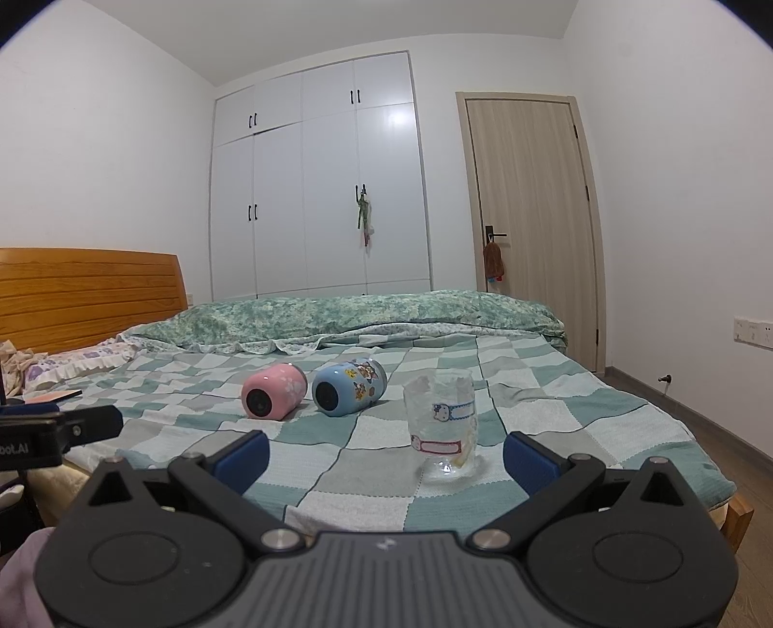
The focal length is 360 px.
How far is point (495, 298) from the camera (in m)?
1.283
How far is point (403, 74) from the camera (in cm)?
210.0
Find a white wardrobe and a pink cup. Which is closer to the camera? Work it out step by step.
White wardrobe: pixel (299, 142), depth ≈ 231.1 cm
Pink cup: pixel (275, 389), depth ≈ 52.3 cm
Compare the depths: 52.3 < 231.1
Closer: pink cup
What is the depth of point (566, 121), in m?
1.970
